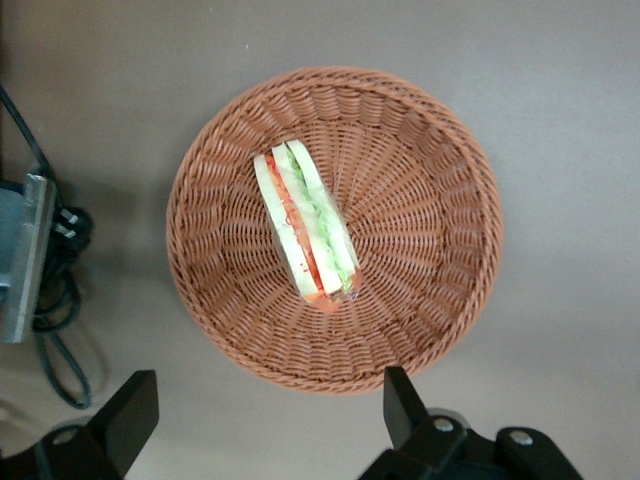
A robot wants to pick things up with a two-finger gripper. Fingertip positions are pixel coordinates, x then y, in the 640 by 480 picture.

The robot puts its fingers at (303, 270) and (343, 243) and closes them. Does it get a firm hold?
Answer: No

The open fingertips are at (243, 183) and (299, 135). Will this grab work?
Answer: No

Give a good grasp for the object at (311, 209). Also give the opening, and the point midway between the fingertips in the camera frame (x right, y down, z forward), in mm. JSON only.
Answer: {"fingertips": [[264, 261], [367, 218]], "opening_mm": 87, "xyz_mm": [-6, -4, 300]}

